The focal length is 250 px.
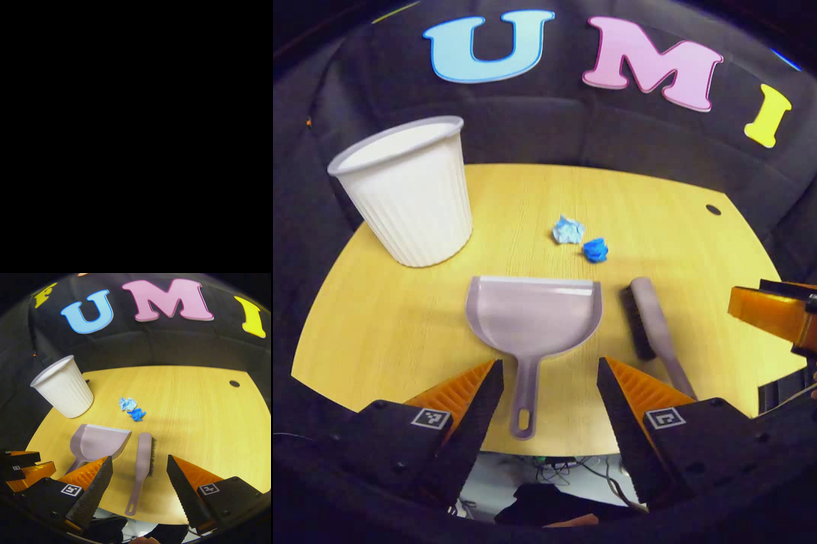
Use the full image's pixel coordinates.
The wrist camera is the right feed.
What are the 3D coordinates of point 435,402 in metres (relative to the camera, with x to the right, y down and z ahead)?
(-0.052, 0.070, 0.090)

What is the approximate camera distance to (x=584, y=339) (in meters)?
0.32

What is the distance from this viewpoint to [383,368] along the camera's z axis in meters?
0.29

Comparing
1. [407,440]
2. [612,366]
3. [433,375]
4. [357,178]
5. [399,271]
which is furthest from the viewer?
[399,271]

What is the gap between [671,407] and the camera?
0.07 meters

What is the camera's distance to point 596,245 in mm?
420

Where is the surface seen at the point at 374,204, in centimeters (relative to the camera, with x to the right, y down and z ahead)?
(-23.8, -10.8, 26.5)

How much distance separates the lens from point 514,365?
311 millimetres

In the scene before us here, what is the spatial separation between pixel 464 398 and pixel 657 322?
0.28 metres

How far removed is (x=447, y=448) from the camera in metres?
0.06

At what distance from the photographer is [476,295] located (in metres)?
0.36

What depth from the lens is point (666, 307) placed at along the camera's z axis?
0.37 meters

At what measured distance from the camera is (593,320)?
34.2cm

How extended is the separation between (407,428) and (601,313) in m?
0.30

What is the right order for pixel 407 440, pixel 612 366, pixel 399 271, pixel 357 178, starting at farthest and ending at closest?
pixel 399 271 > pixel 357 178 > pixel 612 366 > pixel 407 440

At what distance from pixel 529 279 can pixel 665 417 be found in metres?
0.32

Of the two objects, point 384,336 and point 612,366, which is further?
point 384,336

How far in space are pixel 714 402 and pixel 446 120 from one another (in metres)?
0.49

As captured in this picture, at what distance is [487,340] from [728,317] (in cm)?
42.8

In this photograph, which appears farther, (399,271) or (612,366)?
(399,271)

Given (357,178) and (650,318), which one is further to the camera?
(650,318)

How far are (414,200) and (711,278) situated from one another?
551 millimetres

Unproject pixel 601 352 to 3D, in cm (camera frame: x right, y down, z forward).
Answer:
(8.3, 13.1, 32.6)
